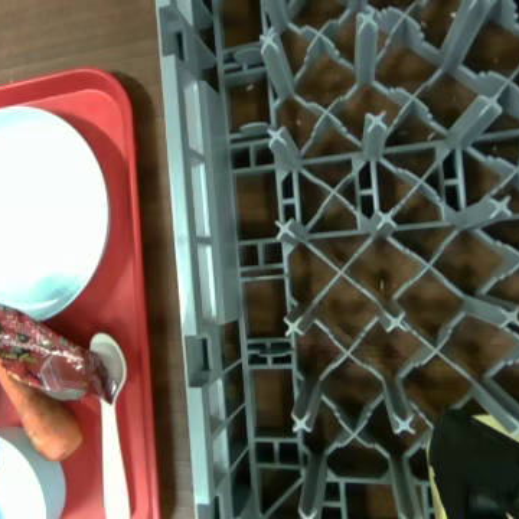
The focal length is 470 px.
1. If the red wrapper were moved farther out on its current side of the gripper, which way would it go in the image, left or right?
left
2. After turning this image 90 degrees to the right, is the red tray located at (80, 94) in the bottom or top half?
top
